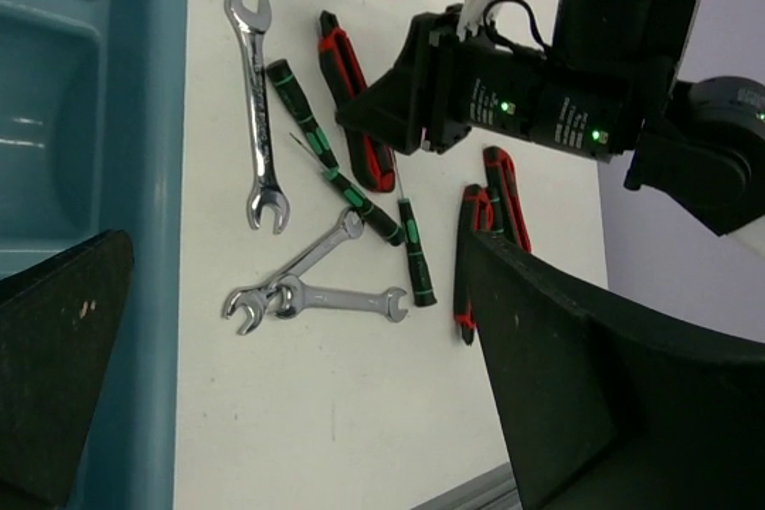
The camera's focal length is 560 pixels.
> how far from the silver wrench @ (252,299) are the gripper tips right now
23.8 centimetres
> left or right of the gripper, the screwdriver @ (381,223)?
Right
> Determine if the end effector, advanced 25 centimetres along its pointing direction, would still be short of the screwdriver @ (381,223).
No
